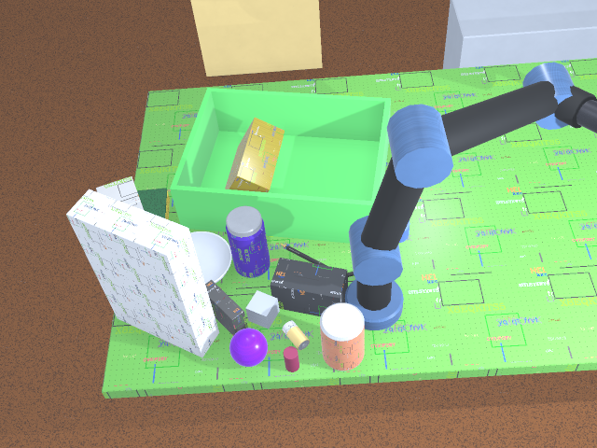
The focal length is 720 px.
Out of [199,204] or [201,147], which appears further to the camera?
[201,147]

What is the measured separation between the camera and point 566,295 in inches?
51.87

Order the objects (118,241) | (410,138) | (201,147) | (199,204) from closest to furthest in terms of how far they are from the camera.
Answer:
(410,138)
(118,241)
(199,204)
(201,147)

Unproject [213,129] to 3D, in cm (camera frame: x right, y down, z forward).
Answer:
(-19.1, -21.2, 160.6)

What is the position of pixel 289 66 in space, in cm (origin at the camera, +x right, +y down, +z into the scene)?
(-3.4, -60.9, 278.7)

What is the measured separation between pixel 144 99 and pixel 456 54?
3.860ft

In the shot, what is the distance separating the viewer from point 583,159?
1528mm

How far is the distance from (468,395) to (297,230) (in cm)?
79.1

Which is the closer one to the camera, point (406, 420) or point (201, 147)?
point (201, 147)

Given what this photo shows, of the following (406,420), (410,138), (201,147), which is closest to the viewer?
(410,138)

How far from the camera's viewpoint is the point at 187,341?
1.262 meters

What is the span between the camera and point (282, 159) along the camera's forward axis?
158.5cm

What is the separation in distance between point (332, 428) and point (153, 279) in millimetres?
911

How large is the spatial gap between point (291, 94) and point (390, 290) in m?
0.513

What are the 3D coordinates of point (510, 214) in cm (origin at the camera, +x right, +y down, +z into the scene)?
(42.6, -2.0, 144.7)

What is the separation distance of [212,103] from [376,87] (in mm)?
405

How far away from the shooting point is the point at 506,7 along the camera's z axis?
7.792 feet

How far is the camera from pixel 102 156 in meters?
2.573

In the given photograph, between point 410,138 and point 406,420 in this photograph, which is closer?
point 410,138

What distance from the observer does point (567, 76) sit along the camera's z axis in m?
1.253

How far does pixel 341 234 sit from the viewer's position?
141.1 centimetres

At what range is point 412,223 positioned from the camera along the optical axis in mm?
1448

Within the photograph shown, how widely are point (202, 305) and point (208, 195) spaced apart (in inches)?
10.12
